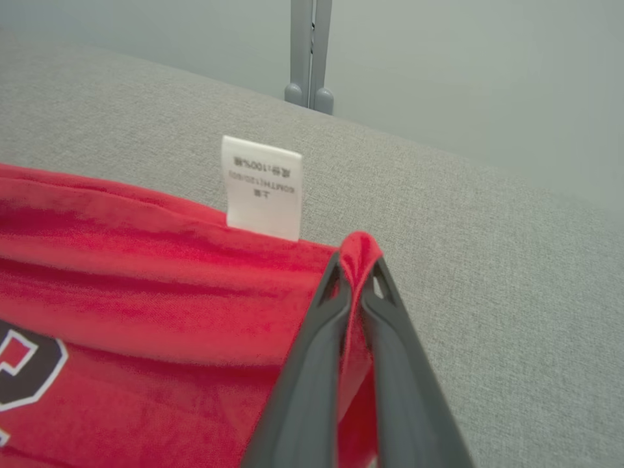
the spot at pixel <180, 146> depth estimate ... 11 inches
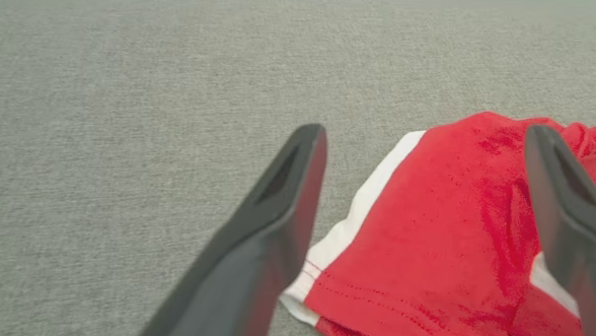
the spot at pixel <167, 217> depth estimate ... 10 inches
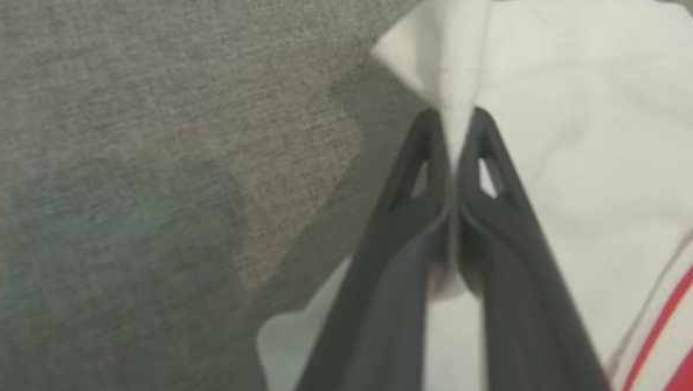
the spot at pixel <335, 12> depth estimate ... 5 inches
